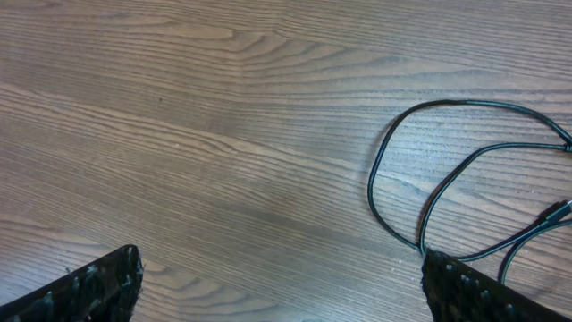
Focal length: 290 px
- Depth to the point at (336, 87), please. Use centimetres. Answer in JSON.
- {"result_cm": 31.1}
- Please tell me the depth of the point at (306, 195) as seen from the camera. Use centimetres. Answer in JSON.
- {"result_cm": 31.0}
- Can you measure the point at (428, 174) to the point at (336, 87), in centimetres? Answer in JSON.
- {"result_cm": 13.0}
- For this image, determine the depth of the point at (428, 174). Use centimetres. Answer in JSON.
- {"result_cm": 28.9}
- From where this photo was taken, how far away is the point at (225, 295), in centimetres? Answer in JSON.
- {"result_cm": 31.9}
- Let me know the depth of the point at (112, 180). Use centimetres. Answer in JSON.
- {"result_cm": 35.4}
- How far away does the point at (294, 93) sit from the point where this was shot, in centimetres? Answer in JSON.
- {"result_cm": 31.9}
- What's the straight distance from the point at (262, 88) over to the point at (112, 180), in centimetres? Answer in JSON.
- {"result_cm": 21.6}
